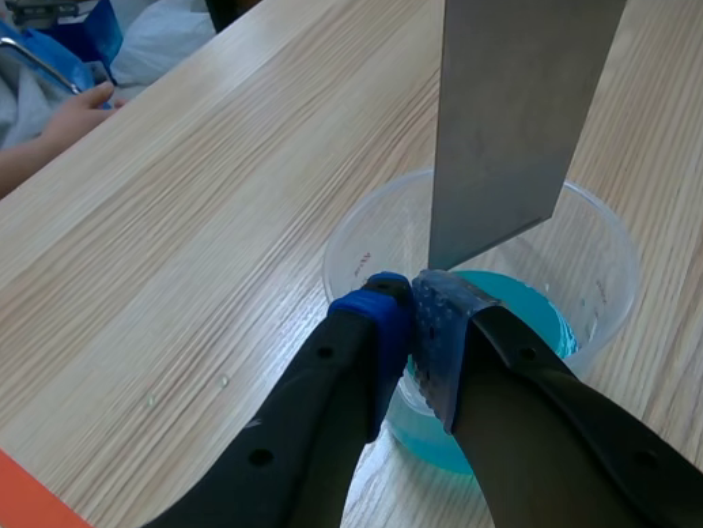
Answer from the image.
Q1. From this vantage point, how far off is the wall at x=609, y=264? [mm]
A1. 166 mm

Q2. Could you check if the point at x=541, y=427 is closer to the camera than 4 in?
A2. yes

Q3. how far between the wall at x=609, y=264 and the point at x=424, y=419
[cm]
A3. 7.7 cm

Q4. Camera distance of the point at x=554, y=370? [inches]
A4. 3.3 in

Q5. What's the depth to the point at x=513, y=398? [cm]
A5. 8.4 cm

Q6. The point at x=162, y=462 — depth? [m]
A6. 0.228 m

